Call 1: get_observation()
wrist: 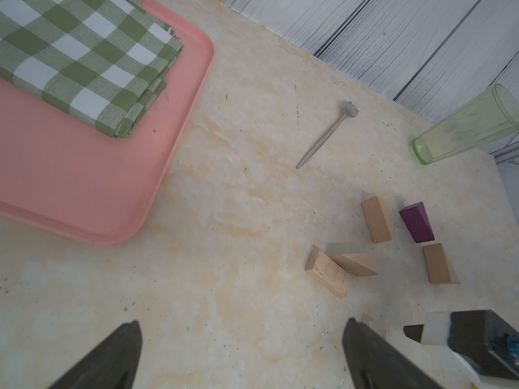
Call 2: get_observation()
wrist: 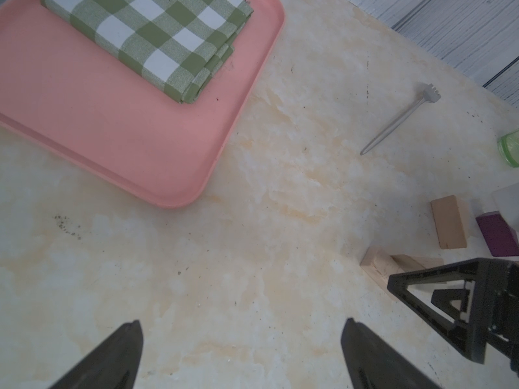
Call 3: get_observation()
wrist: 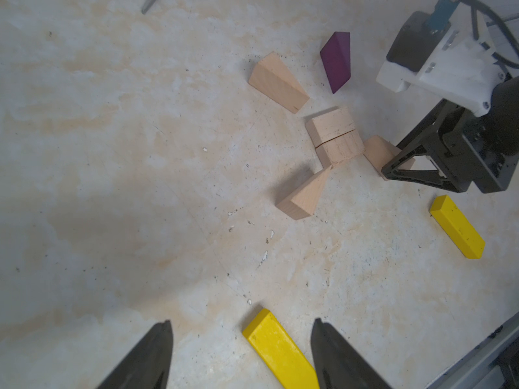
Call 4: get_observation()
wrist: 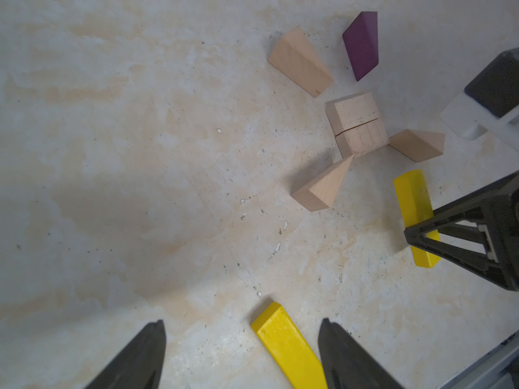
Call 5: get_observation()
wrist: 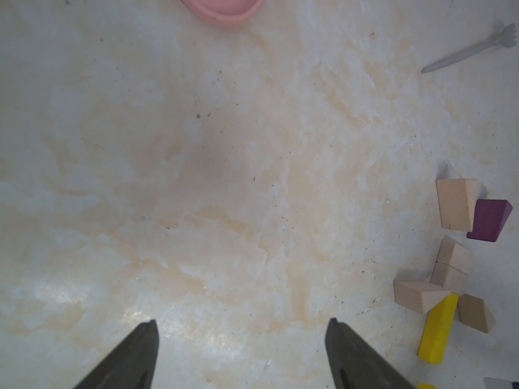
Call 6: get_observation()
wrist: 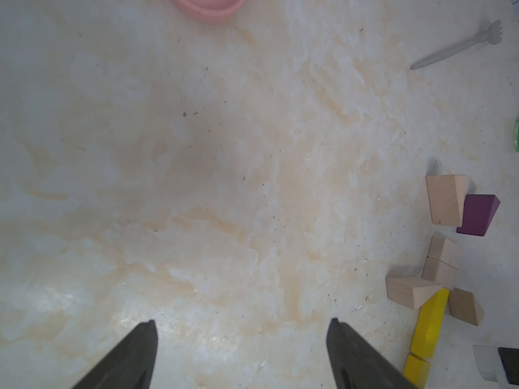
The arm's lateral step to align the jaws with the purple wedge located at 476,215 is 341 millimetres right.
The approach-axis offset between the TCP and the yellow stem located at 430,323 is 117 millimetres.
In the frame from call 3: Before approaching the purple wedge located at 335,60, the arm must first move 124 millimetres right and 110 millimetres up.
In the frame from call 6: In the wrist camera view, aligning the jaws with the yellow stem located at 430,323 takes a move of 250 millimetres right and 166 millimetres down.
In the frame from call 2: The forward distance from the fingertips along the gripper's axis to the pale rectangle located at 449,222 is 178 millimetres.
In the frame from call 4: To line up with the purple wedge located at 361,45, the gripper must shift right.
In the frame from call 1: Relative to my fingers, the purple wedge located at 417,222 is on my right.
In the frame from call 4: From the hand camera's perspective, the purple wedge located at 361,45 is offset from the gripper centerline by 123 millimetres up.
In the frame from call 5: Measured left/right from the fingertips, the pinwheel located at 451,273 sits 276 millimetres right.
